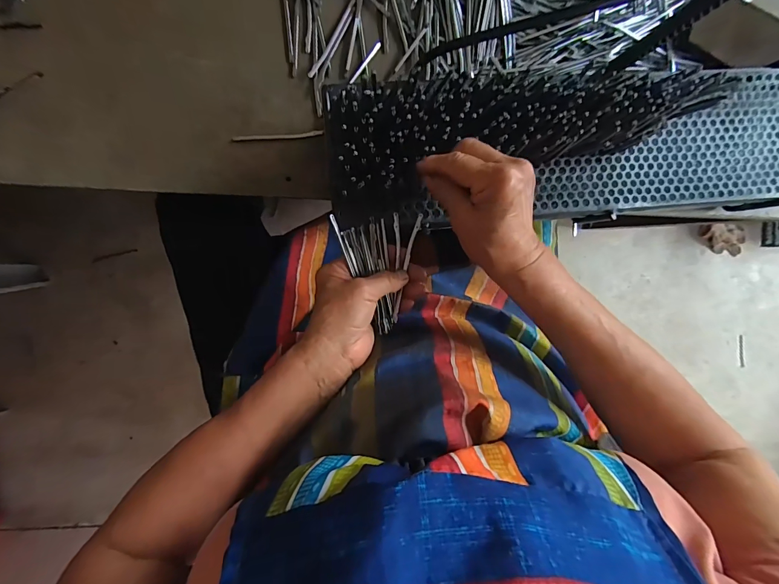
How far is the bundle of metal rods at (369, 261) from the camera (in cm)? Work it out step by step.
Edges: (379, 217), (379, 334)
Actual span ~ 11.2 cm
Span in pixels = 334 - 217 = 117 px
Focal length ~ 370 px
Depth = focal length * actual span / span in pixels = 370 * 11.2 / 117 = 35.4 cm
